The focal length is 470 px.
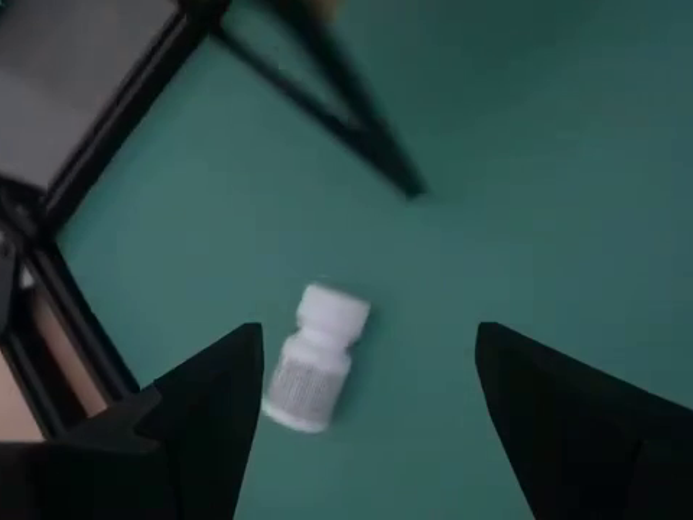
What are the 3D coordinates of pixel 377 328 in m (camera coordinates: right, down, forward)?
(0.016, 0.036, 0.248)

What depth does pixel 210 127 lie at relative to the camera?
1.032 ft

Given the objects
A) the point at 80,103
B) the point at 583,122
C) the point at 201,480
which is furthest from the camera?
the point at 80,103

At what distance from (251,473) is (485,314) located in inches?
5.98

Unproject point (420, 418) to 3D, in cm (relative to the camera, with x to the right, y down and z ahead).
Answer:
(3.6, 7.8, 23.1)

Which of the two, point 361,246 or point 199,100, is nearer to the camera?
point 361,246

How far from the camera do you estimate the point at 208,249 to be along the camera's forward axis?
0.971ft

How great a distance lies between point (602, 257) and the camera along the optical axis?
0.711ft

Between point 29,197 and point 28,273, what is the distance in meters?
0.061

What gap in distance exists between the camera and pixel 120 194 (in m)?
0.334

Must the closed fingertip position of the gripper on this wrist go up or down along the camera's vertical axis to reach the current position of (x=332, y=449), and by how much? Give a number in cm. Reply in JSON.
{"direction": "down", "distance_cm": 7.9}

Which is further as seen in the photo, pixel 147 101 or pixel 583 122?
pixel 147 101

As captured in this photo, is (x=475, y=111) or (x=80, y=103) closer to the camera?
(x=475, y=111)

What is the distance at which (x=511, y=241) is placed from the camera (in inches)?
9.14

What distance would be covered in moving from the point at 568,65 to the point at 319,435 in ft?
0.748

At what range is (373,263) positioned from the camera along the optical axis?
0.255m

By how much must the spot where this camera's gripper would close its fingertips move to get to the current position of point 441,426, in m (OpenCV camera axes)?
(0.040, 0.060, 0.117)

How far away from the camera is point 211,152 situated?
0.310 meters

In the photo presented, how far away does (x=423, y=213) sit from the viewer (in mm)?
251

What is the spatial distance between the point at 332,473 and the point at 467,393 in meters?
0.080

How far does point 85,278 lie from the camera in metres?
0.329

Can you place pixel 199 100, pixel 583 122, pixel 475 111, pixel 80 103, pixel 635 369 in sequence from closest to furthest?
1. pixel 635 369
2. pixel 583 122
3. pixel 475 111
4. pixel 199 100
5. pixel 80 103

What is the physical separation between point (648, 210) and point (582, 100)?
62 millimetres

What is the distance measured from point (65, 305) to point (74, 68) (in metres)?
1.792

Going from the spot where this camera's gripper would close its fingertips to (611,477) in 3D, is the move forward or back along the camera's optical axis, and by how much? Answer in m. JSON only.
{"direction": "back", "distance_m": 0.046}

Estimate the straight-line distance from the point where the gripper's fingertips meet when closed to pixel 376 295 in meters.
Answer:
0.142

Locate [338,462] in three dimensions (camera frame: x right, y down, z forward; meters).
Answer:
(-0.004, 0.105, 0.240)
